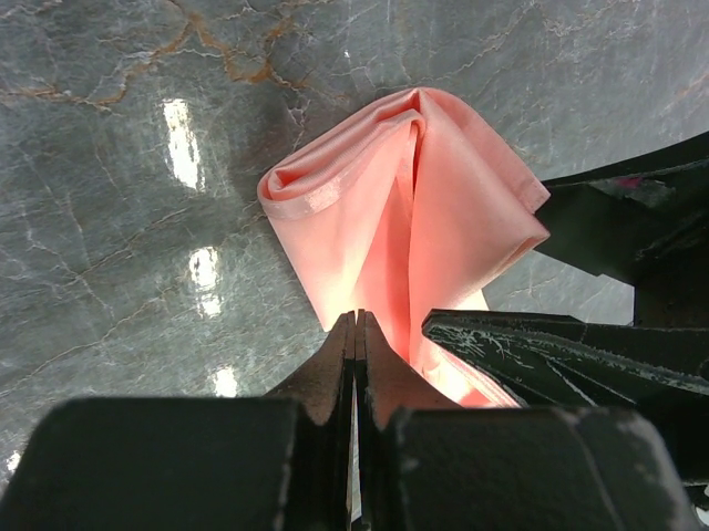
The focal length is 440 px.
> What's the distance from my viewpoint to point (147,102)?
0.132 metres
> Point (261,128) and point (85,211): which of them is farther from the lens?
point (261,128)
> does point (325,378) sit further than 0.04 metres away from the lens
yes
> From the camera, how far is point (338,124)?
0.176 metres
